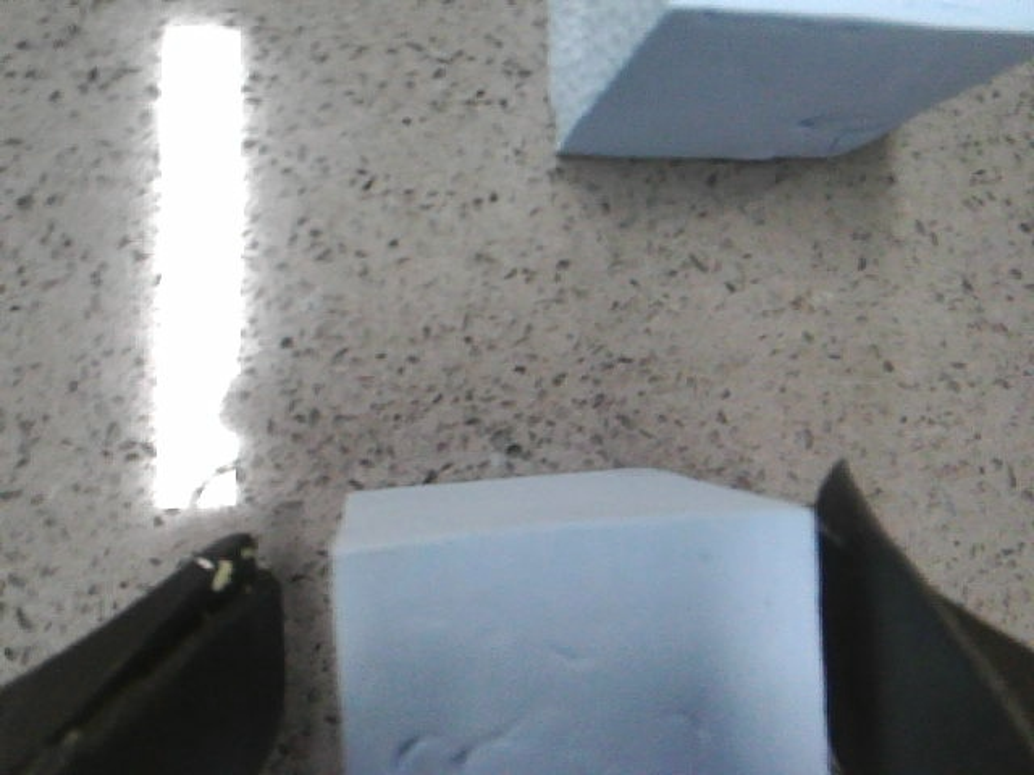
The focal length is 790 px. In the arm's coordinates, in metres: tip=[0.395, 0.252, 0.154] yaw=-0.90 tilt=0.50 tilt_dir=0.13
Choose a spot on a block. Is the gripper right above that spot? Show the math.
Block: at (716, 79)
Where the gripper would land: (532, 587)
Gap right in the image ≈ 0.028 m
Gap up in the image ≈ 0.074 m
Image right, in the arm's axes = (cos(yaw), sin(yaw)) = (cos(-0.90), sin(-0.90)) = (0.622, -0.783)
Image up, in the arm's axes = (-sin(yaw), cos(yaw)) = (0.783, 0.622)
Move = gap right × image right + gap up × image up = 0.028 × (0.622, -0.783) + 0.074 × (0.783, 0.622) = (0.075, 0.024) m
Target = tip + move = (0.395, 0.252) + (0.075, 0.024) = (0.470, 0.276) m
Length of the move = √(0.075² + 0.024²) = 0.079 m
Lined up (within 0.02 m)? 0.079 ≥ 0.02, so no
